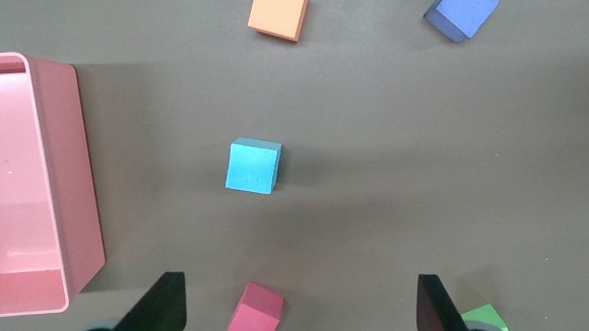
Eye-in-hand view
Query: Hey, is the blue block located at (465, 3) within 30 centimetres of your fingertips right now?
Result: no
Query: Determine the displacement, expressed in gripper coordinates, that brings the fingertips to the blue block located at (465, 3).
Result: 18.0 centimetres right / 19.6 centimetres up / 34.1 centimetres forward
